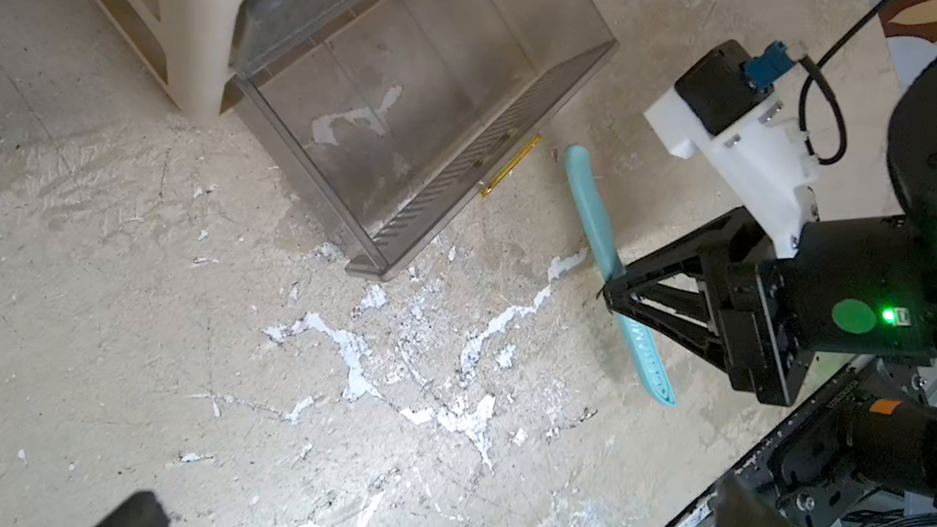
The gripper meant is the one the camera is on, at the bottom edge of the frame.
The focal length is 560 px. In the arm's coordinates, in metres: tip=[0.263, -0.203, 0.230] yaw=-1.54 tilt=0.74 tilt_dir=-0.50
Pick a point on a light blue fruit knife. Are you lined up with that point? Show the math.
Light blue fruit knife: at (592, 212)
Where the gripper would land if it went straight down: (271, 373)
Offset right in the image ≈ 0.182 m
Offset up in the image ≈ 0.083 m
Image right, in the arm's axes = (cos(yaw), sin(yaw)) = (cos(-1.54), sin(-1.54)) = (0.031, -1.000)
Image up, in the arm's axes = (-sin(yaw), cos(yaw)) = (1.000, 0.031)
Move = offset right × image right + offset up × image up = 0.182 × (0.031, -1.000) + 0.083 × (1.000, 0.031) = (0.089, -0.179) m
New position = tip + move = (0.263, -0.203) + (0.089, -0.179) = (0.352, -0.382) m
Length of the move = √(0.089² + (-0.179)²) = 0.200 m
Lined up (within 0.02 m)? 0.200 ≥ 0.02, so no
